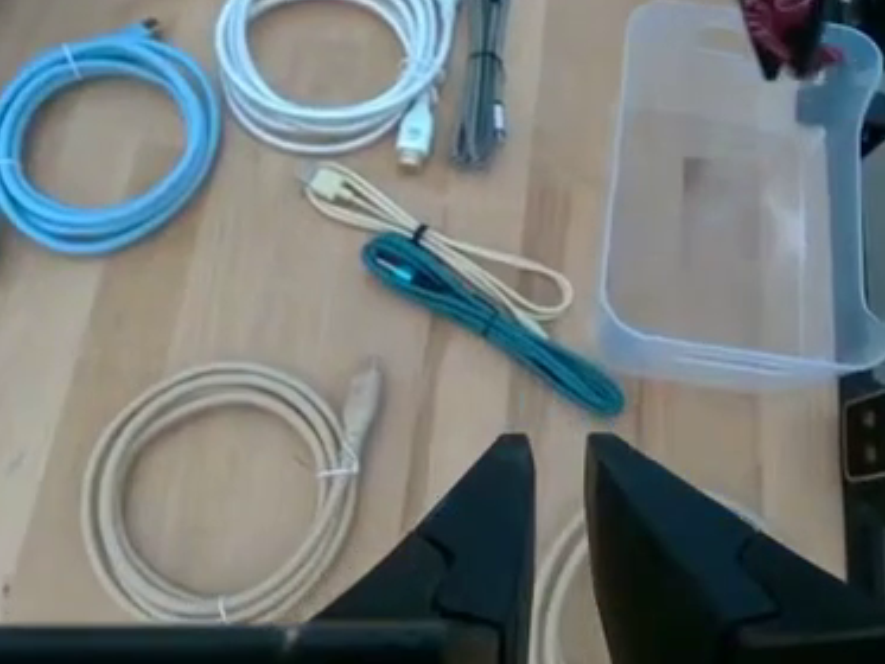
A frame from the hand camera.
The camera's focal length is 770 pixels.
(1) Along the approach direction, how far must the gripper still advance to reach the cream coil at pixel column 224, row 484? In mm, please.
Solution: 246 millimetres.
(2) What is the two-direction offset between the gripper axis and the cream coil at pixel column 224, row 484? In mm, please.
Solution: Left by 145 millimetres; down by 156 millimetres.
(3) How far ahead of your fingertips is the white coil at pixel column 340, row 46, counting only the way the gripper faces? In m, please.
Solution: 0.425 metres.
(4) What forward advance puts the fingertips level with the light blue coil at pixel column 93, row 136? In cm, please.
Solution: 37.5 centimetres.
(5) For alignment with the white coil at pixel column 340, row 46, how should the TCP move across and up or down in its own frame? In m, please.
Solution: Left by 0.103 metres; up by 0.056 metres.
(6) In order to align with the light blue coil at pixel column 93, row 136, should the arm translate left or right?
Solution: Left.
